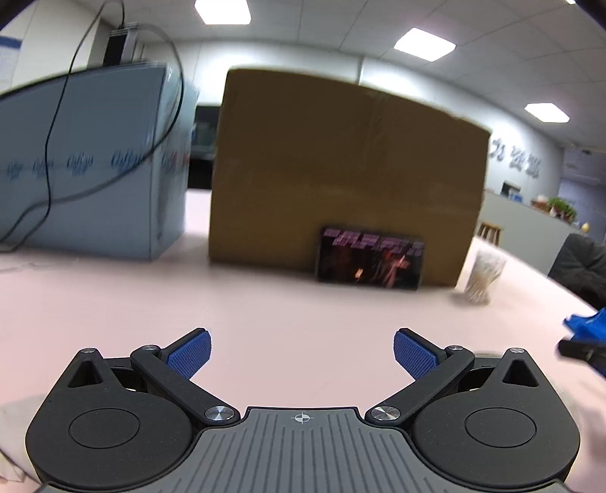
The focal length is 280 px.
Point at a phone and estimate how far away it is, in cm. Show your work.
Pixel: (371, 258)
Edge pixels: (367, 285), (372, 232)
Size in the image = √((372 - 367)² + (285 - 232)²) = 53 px
True size ≈ 7.3 cm
Distance from the camera = focal length × true size / size in the image = 280 × 7.3 / 53 = 38.6 cm
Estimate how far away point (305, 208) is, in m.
0.37
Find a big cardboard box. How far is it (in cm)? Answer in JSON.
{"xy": [341, 175], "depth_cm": 35.9}
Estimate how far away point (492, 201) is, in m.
2.42
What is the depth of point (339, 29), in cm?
266.7
